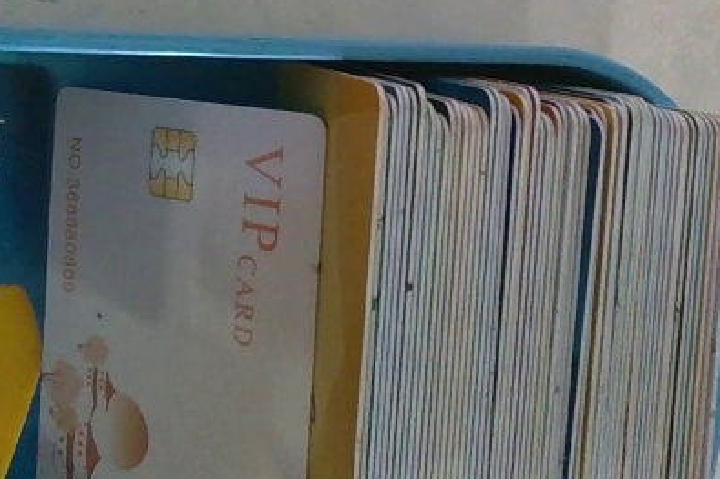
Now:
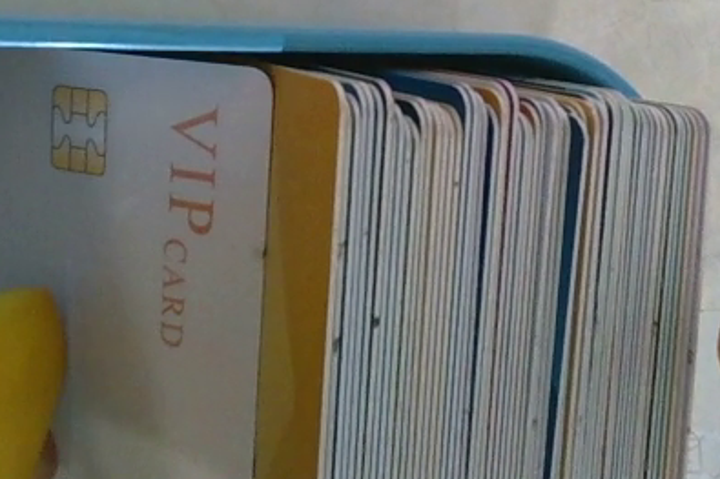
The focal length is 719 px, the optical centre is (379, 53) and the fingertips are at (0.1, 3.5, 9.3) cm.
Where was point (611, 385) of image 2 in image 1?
[633, 363]
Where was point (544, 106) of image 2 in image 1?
[566, 108]
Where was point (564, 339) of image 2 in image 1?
[584, 316]
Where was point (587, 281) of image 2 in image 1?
[608, 265]
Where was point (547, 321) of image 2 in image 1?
[569, 298]
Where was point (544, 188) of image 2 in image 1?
[565, 179]
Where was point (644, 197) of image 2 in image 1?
[664, 193]
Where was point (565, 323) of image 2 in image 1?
[586, 302]
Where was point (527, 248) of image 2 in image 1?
[549, 231]
